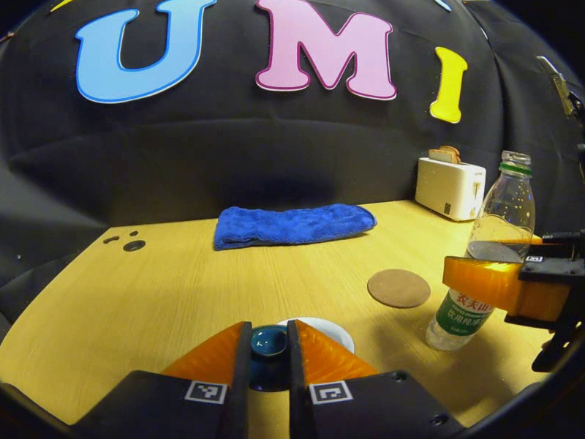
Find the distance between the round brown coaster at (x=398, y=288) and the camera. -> 29.6cm
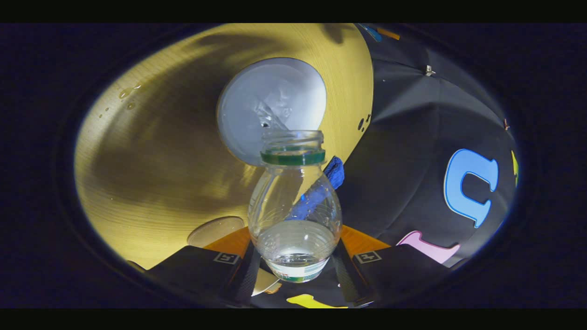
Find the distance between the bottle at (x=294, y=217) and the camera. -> 8.3cm
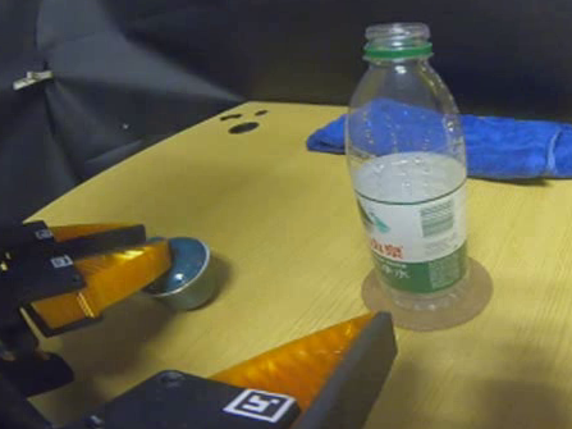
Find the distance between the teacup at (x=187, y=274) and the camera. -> 32.1cm
